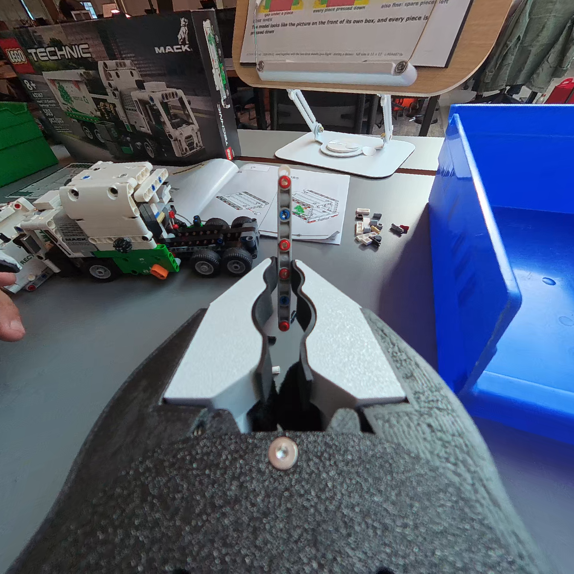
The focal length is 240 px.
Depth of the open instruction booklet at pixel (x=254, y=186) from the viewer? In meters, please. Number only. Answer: 0.367
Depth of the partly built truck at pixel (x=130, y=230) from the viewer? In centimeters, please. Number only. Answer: 20.6
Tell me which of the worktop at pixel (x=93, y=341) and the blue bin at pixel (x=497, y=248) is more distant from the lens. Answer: worktop
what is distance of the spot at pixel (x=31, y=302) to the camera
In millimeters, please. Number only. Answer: 245
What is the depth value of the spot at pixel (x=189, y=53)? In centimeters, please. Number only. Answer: 32.9
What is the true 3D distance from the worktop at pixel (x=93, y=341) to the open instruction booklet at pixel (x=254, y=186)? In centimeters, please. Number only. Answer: 28.1
